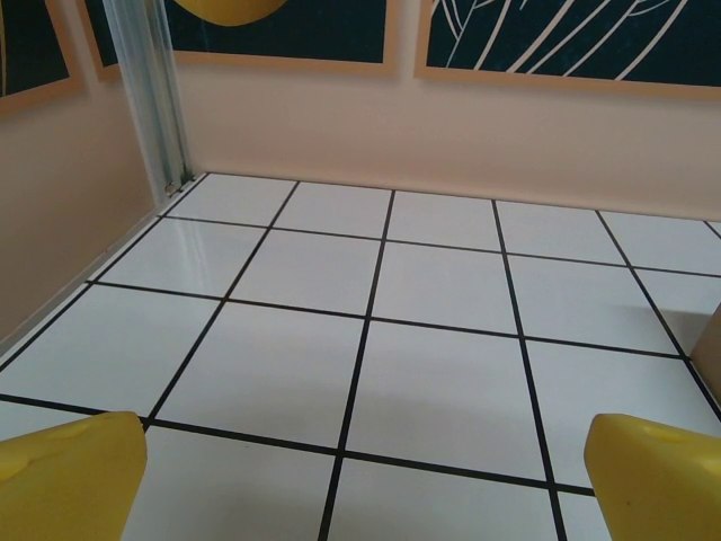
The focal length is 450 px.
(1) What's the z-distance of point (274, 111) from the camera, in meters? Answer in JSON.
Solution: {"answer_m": 0.470}
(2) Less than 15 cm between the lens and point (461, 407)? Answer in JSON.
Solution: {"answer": false}
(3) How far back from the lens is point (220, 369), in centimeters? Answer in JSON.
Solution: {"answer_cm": 25.6}
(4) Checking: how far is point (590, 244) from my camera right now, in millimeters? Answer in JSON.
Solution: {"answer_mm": 382}
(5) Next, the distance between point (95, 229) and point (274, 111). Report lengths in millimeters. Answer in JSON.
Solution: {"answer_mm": 211}
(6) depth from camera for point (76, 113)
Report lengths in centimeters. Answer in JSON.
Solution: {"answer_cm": 37.5}
